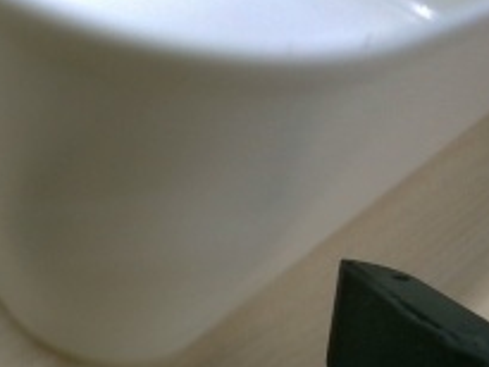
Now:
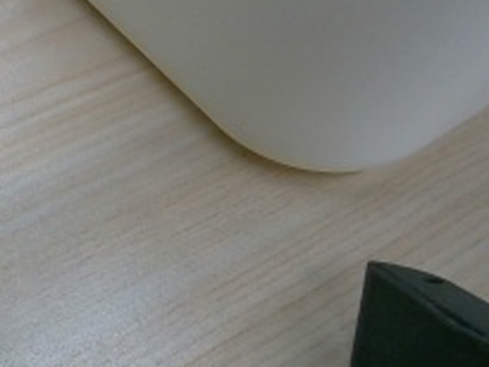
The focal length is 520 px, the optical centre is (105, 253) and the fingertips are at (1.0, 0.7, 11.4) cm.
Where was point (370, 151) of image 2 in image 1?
[152, 342]
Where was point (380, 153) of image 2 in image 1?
[160, 345]
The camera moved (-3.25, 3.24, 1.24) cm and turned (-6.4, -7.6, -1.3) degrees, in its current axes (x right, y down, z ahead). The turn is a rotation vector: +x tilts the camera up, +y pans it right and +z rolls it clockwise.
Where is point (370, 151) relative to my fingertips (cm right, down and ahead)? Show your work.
Same point in image 1: (152, 342)
Lens distortion: small
Corrected for the turn = (152, 342) rotated by (6.4, 7.6, 1.3) degrees = (220, 286)
Shift in x = 220 - 370 = -150 px
Pixels from centre = 220 - 105 = 115 px
Depth = (focal length * move right - pixels from centre * move ahead) / shift = (520 * (-3.25) - 115 * 1.24) / (-150) = (-1690 - 142.6) / (-150) = -1832.6 / (-150) = 12.2 cm
Right of the camera = (x - centre x) * depth / focal length = (370 - 105) * 12.2 / 520 = 6.2 cm
Down from the camera = (y - centre y) * depth / focal length = (151 - 253) * 12.2 / 520 = -2.4 cm
From the fingertips = (right, down, depth) - fingertips = (6.2, -2.4, 12.2) - (1.0, 0.7, 11.4) = (5.2, -3.1, 0.8) cm
Between the fingers? no
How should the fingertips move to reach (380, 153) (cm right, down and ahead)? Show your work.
Same point in image 1: (160, 345)
Lens distortion: small
Corrected for the turn = (160, 345) rotated by (6.4, 7.6, 1.3) degrees = (228, 289)
Shift in x = 228 - 380 = -152 px
Pixels from centre = 228 - 105 = 123 px
Depth = (focal length * move right - pixels from centre * move ahead) / shift = (520 * (-3.25) - 123 * 1.24) / (-152) = (-1690 - 152.52) / (-152) = -1842.52 / (-152) = 12.1 cm
Right of the camera = (x - centre x) * depth / focal length = (380 - 105) * 12.1 / 520 = 6.4 cm
Down from the camera = (y - centre y) * depth / focal length = (153 - 253) * 12.1 / 520 = -2.3 cm
From the fingertips = (right, down, depth) - fingertips = (6.4, -2.3, 12.1) - (1.0, 0.7, 11.4) = (5.4, -3.0, 0.7) cm
Between the fingers? no
